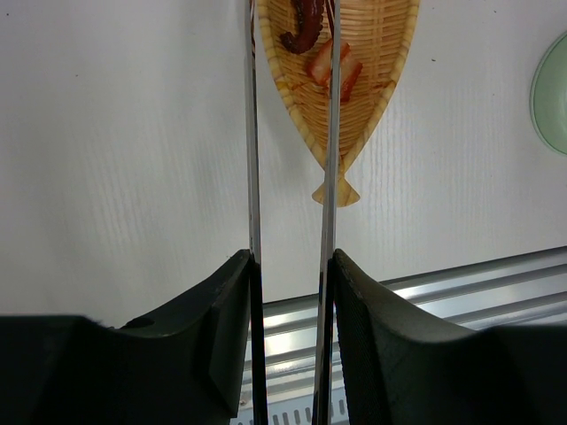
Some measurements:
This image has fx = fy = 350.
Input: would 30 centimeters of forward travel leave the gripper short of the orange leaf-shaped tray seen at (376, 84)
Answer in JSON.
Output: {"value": false}
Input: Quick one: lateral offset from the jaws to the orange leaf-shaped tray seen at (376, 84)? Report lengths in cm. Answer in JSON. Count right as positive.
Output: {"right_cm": 5.8}
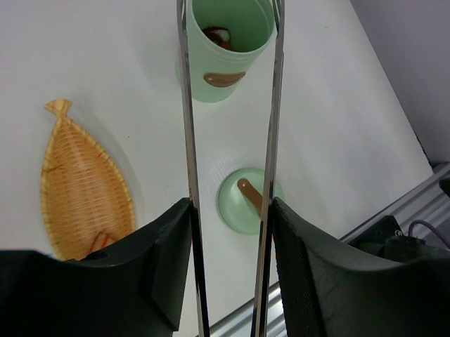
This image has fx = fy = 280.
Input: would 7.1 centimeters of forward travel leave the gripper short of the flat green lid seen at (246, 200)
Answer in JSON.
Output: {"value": true}
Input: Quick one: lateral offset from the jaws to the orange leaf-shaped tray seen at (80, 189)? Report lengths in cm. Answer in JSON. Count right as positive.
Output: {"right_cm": -20.7}
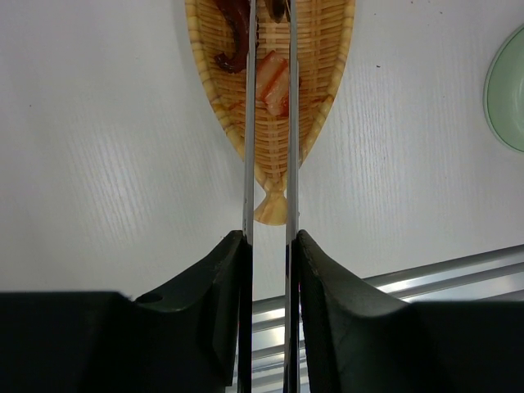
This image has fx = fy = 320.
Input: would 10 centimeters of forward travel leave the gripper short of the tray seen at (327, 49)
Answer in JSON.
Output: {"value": true}
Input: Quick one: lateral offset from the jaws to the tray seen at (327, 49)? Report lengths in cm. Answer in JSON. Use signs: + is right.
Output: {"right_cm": 4.0}
